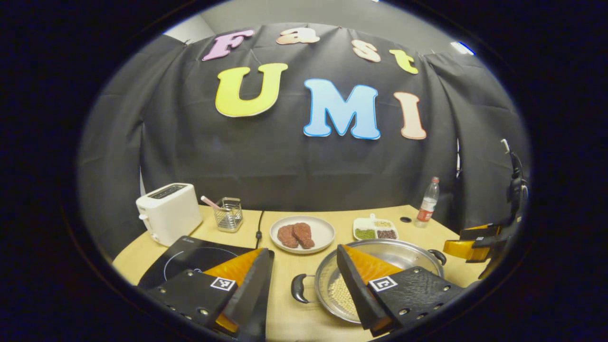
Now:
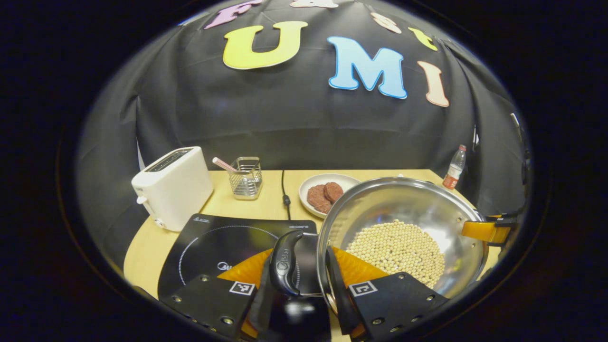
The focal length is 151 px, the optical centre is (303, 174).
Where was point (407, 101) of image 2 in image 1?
[380, 140]
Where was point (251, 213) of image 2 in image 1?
[230, 242]
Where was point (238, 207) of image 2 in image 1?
[220, 236]
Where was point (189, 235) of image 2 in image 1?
[176, 250]
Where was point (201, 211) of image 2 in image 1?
[190, 235]
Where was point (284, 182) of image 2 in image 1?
[261, 220]
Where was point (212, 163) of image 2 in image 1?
[200, 200]
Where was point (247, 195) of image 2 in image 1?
[229, 228]
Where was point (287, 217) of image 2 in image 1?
[257, 247]
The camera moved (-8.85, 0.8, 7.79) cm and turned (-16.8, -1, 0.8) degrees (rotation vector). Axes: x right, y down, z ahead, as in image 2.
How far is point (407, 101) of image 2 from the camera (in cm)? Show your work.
Match in image 1: (380, 140)
Lens distortion: too large to triangulate
Depth by eye ~ 49.0 cm
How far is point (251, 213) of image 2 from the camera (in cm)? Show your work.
Match in image 1: (230, 242)
Lens distortion: too large to triangulate
Depth by eye ~ 38.0 cm
